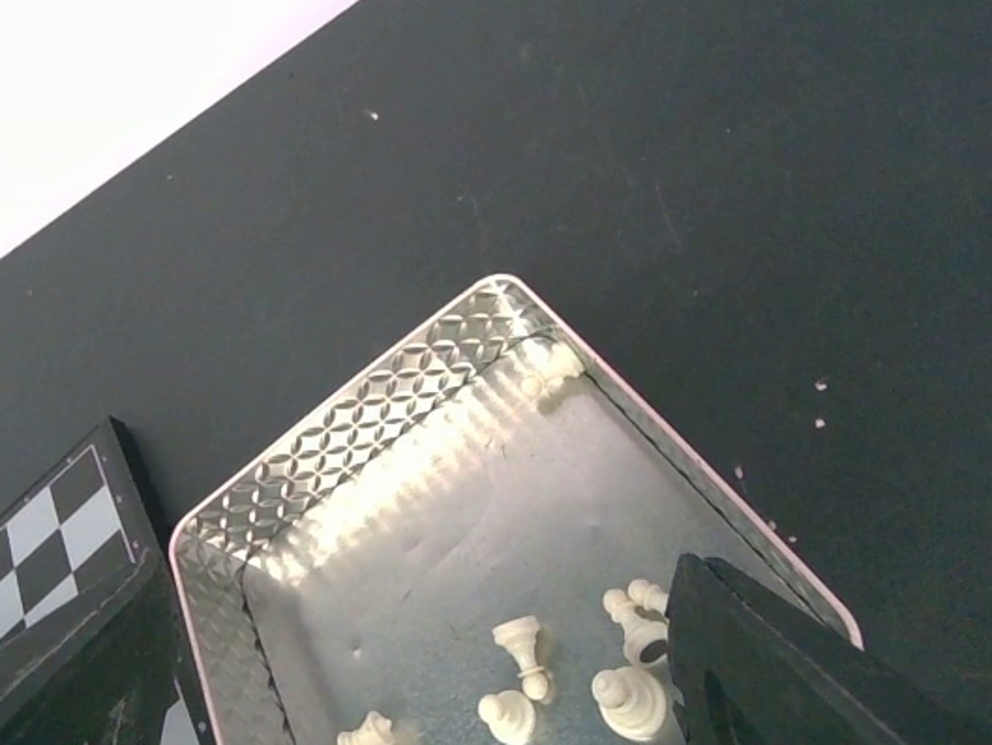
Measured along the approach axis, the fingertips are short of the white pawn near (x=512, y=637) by 10 cm.
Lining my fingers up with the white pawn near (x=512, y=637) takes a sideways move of 3 cm right.
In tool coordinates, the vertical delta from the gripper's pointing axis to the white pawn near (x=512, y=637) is 12 cm down.
